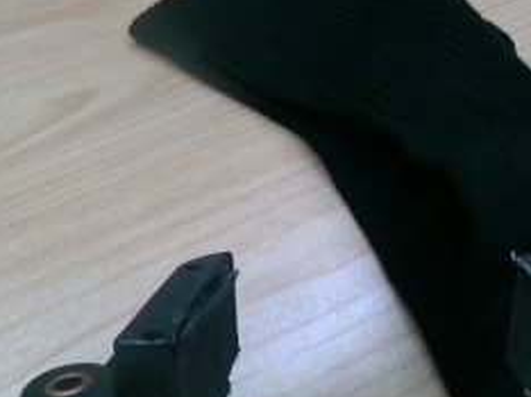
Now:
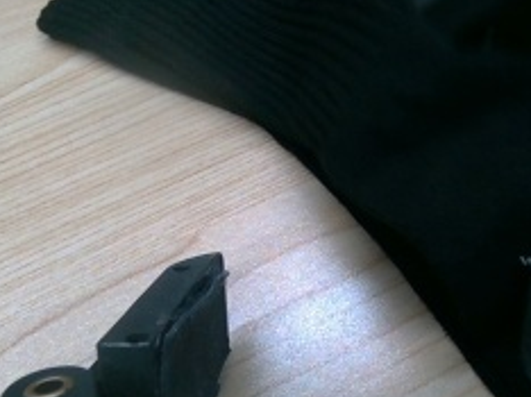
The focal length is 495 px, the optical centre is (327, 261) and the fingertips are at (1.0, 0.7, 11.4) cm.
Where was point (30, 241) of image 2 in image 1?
[45, 278]
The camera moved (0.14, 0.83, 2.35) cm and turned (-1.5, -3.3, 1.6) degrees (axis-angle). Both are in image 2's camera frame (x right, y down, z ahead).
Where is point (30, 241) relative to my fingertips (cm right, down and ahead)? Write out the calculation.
Match in image 1: (45, 278)
Lens distortion: small
Without the rotation = (45, 278) rotated by (1.5, 3.3, -1.6) degrees = (82, 272)
Parallax in x = 82 - 30 = 52 px
Pixels from centre = 82 - 327 = -245 px
Depth = (focal length · move right - pixels from centre · move ahead) / parallax = (495 · 0.14 - (-245) · 2.35) / 52 = (69.3 - (-575.75)) / 52 = 645.05 / 52 = 12.4 cm
Right of the camera = (x - centre x) · depth / focal length = (30 - 327) · 12.4 / 495 = -7.4 cm
Down from the camera = (y - centre y) · depth / focal length = (241 - 261) · 12.4 / 495 = -0.5 cm
From the fingertips = (right, down, depth) - fingertips = (-7.4, -0.5, 12.4) - (1.0, 0.7, 11.4) = (-8.4, -1.2, 1.0) cm
Between the fingers? no
